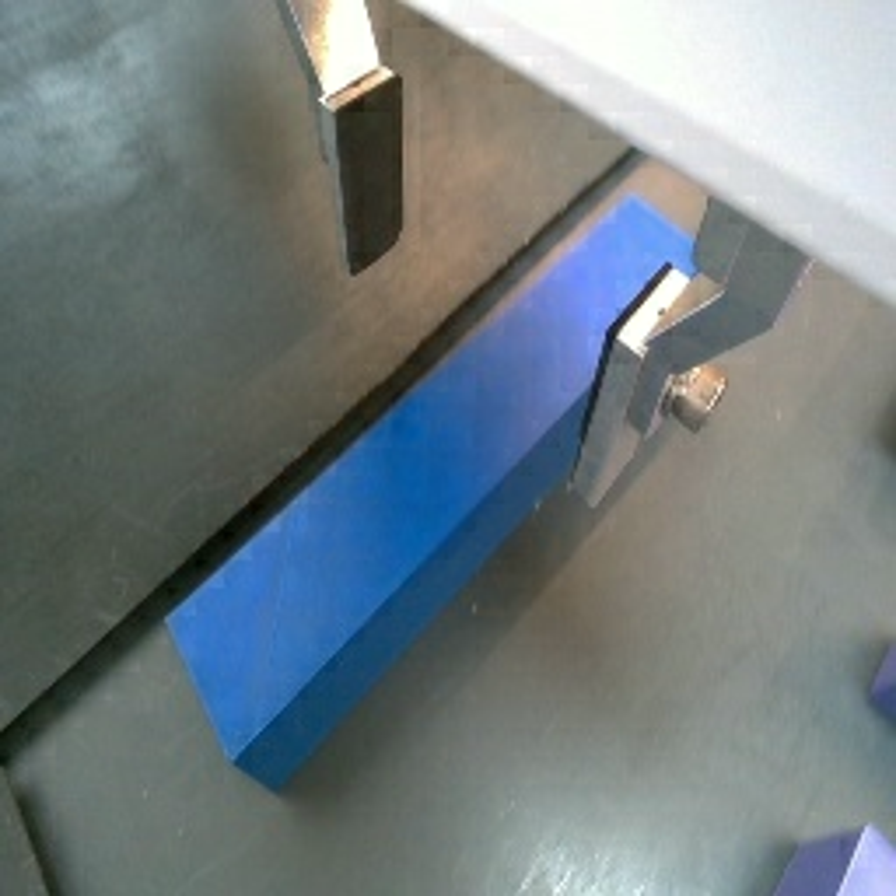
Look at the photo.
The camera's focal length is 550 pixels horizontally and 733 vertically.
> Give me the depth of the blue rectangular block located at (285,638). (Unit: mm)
146 mm
